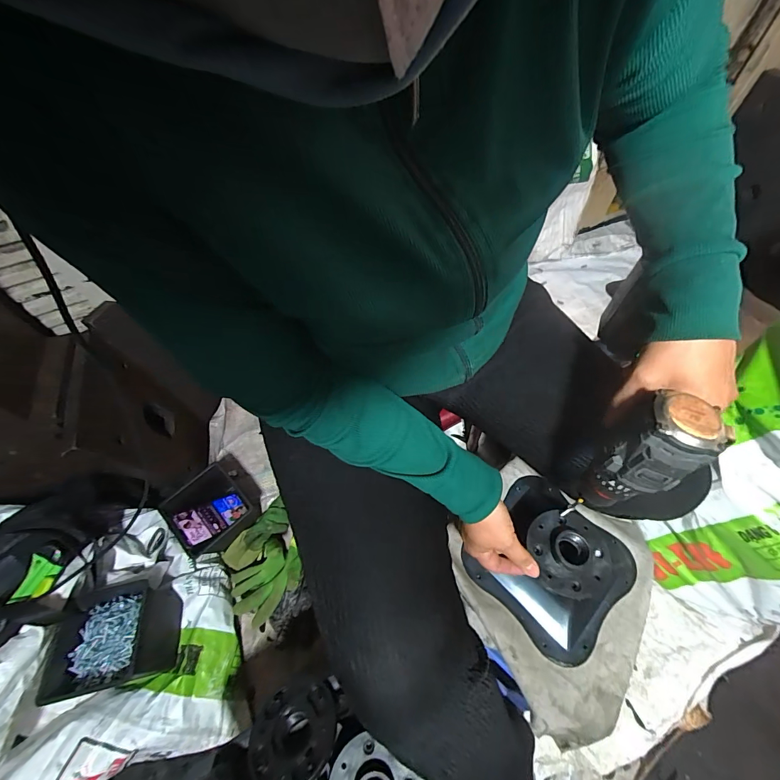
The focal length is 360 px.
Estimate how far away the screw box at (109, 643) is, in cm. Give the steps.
Opposite edges: (36, 703), (170, 583)
Physical span ~ 28.3 cm
Span in the image = sqrt((170 - 36)**2 + (703 - 583)**2) = 180 px
Distance from the camera = focal length * physical span / span in the image = 360 * 28.3 / 180 = 56.6 cm
